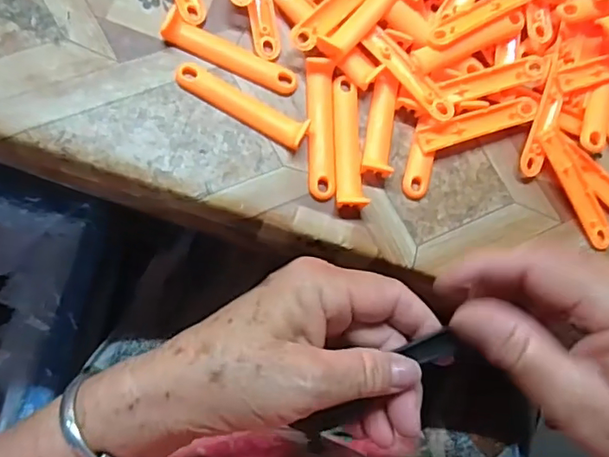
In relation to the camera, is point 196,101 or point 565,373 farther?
point 196,101

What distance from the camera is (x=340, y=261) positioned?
306mm

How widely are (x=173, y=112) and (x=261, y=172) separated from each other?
5.7cm

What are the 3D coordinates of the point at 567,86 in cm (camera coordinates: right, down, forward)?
(15.6, -8.4, 32.1)

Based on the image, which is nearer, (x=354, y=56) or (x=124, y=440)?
(x=124, y=440)

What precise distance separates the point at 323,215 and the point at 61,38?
0.547 feet

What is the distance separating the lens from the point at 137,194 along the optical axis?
285 millimetres

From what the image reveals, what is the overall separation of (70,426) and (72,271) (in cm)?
35.2

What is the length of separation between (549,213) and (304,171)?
146 mm

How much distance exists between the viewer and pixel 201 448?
360 millimetres

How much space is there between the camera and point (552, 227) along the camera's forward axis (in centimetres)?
31.5

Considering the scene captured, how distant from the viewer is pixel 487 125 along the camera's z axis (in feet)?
1.018

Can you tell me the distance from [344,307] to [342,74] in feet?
0.449

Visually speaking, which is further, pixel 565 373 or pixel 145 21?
pixel 145 21

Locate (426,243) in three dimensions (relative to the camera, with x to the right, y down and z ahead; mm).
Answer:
(67, 8, 299)

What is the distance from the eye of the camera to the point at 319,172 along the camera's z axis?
0.293 metres

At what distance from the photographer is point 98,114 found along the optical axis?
281 millimetres

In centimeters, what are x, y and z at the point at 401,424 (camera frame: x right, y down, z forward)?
(4.5, 9.0, 25.0)

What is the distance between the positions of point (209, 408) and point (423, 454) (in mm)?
272

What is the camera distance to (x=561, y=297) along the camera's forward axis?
0.221m

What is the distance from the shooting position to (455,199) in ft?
1.009
